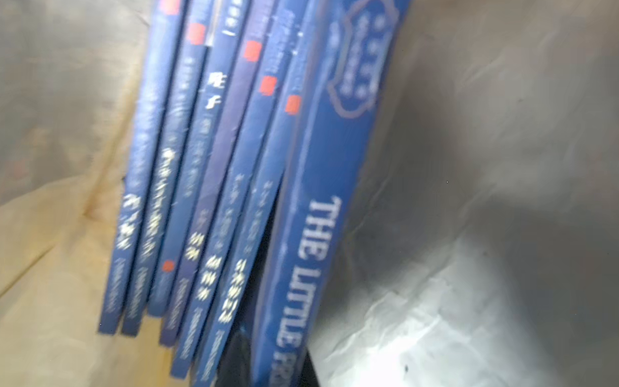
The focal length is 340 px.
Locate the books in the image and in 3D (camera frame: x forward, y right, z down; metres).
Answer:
(194,163), at (0.119, -0.043, -0.010)

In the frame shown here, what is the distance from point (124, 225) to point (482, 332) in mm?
133

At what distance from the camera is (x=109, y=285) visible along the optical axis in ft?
0.448

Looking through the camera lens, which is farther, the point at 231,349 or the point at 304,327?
the point at 231,349

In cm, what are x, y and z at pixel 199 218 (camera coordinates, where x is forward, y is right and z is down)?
(12.7, -4.3, 0.9)

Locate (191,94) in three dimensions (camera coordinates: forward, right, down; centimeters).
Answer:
(10.9, -4.1, -3.2)

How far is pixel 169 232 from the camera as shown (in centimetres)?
12.7

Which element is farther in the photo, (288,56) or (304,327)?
(288,56)

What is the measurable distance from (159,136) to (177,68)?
23 millimetres

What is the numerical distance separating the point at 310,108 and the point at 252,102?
0.214 ft

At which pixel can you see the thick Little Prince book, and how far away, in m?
(323, 184), 0.059 m

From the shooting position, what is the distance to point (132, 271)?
142 millimetres

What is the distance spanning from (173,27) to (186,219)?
0.065 meters

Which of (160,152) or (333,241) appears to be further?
(160,152)

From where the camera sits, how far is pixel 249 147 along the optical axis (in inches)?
4.72

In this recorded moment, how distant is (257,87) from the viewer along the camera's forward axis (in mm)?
112

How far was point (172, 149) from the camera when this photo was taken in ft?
0.376

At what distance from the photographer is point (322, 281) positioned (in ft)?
0.218

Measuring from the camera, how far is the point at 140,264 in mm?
128
